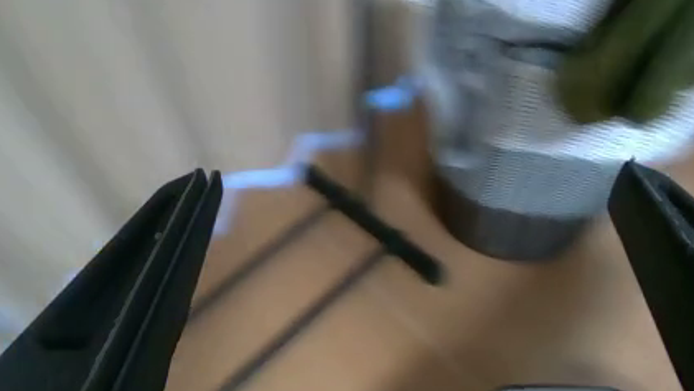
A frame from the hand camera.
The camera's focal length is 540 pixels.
**what is distance of point (495, 213) to the camera
Use centimeters.**
92.8

**How far is point (248, 236) beyond point (244, 56) as seen from the camera (centimeters)?**
15.6

**What is the Euclidean distance between point (244, 56) and point (475, 96) (centimeters)?**
43.2

**From where this photo was taken, how far away is point (586, 322) (centimeters)?**
95.4

**Can you tell how much farther the camera is from point (337, 159) than from point (475, 96) (centimeters)?**
51.4

